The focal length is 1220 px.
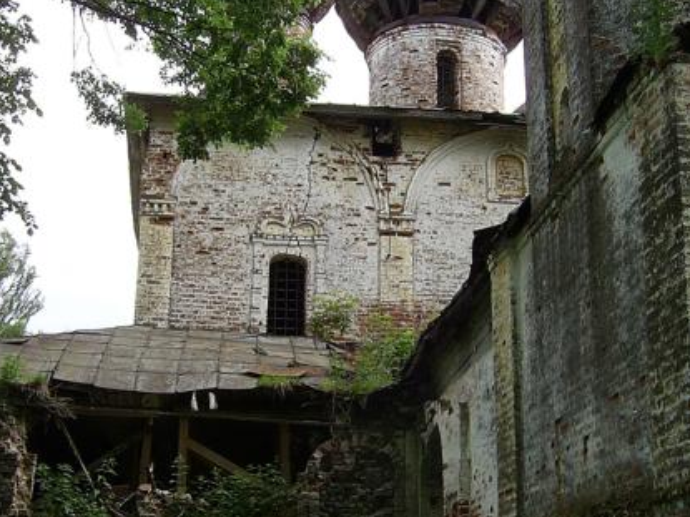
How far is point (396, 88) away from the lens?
22111mm

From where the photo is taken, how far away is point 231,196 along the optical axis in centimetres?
1953

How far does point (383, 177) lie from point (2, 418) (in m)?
7.76

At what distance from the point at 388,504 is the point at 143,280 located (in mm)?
5826

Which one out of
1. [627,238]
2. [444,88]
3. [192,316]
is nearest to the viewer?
[627,238]

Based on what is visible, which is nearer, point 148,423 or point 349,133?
point 148,423

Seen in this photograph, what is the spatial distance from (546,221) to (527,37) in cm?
216

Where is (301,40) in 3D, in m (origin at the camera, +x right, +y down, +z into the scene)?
(-0.41, -2.09, 11.77)

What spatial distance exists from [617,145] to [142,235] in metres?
11.3

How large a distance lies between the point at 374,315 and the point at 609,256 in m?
10.4

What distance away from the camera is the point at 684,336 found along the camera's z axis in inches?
289

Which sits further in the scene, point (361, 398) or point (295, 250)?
point (295, 250)

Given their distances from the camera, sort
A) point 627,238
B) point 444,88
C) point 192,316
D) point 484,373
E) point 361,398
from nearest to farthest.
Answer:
point 627,238, point 484,373, point 361,398, point 192,316, point 444,88

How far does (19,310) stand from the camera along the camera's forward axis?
30.6 metres

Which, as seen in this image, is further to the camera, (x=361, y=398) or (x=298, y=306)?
(x=298, y=306)

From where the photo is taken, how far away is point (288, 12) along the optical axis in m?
10.9

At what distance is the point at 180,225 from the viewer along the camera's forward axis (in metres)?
19.2

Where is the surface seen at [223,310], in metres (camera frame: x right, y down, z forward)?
(-1.89, 0.80, 18.91)

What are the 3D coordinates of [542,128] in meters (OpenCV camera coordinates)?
(1.77, -1.16, 10.92)

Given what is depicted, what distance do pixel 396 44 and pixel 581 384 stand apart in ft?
46.5

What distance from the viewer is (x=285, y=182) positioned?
19.7 meters

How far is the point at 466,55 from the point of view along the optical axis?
22.3 m

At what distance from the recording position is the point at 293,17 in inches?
435
